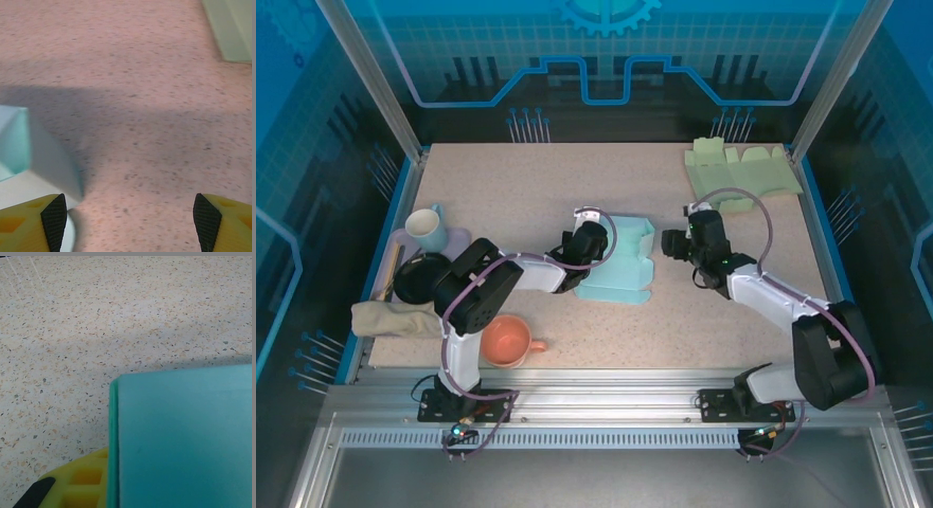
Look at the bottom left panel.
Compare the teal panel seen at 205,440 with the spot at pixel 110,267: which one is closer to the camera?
teal panel seen at 205,440
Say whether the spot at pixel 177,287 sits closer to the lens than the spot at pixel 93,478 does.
No
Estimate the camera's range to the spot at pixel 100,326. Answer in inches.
8.5
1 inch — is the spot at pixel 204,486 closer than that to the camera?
No
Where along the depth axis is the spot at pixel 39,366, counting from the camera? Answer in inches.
7.6
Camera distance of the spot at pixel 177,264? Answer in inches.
10.8
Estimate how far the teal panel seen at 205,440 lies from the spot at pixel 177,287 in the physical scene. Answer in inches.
9.4
